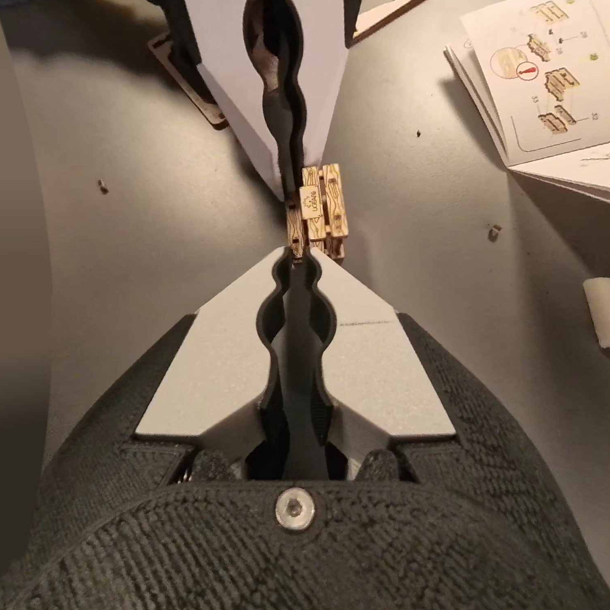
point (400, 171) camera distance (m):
0.166
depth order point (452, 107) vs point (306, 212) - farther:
point (452, 107)
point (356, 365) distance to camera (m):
0.081
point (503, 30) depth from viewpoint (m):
0.160
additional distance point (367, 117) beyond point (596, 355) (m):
0.038
